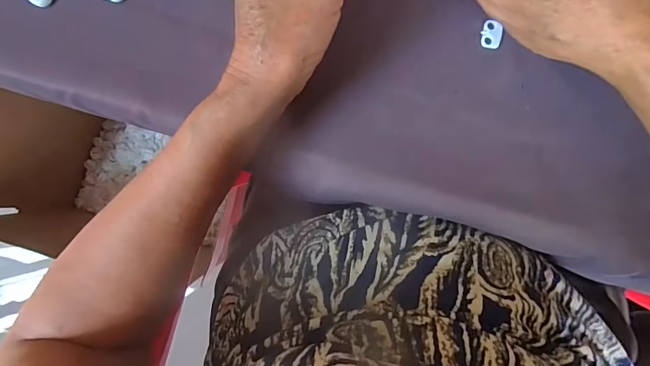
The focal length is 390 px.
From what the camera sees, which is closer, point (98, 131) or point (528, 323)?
point (528, 323)

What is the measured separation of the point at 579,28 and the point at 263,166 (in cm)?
20.3

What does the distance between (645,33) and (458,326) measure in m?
0.174

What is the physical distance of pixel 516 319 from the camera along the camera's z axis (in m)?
0.248

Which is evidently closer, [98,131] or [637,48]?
[637,48]

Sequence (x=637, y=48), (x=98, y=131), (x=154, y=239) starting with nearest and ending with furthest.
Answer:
1. (x=637, y=48)
2. (x=154, y=239)
3. (x=98, y=131)

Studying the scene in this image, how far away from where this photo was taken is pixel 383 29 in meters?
0.267

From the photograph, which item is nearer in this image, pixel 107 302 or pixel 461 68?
pixel 107 302

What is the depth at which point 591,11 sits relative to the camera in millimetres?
186

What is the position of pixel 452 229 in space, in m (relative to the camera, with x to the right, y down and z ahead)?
(0.090, 0.033, 0.282)

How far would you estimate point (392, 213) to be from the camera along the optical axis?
295 millimetres

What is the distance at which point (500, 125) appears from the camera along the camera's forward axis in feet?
0.858

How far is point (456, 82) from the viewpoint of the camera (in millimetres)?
267

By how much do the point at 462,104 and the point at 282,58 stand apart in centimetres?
13.2

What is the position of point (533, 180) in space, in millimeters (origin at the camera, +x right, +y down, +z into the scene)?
(136, -2, 261)

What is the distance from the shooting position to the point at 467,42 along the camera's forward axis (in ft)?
0.866

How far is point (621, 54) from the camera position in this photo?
18.8 cm

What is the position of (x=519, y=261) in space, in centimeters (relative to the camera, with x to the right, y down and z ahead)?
(13.4, 5.4, 27.8)

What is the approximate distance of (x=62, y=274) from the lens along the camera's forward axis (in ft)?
0.800

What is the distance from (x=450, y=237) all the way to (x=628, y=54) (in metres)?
0.145

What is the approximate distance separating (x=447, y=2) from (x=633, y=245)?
200mm

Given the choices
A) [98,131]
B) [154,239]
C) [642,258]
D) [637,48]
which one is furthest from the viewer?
[98,131]

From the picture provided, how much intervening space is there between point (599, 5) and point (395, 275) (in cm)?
18.3
